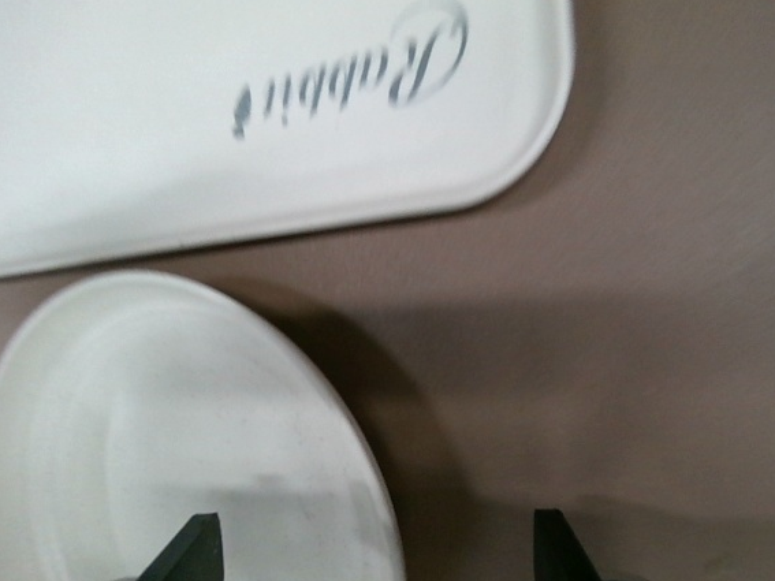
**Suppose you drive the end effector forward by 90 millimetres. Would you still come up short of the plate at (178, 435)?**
no

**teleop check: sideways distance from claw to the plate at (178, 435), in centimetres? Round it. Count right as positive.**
-8

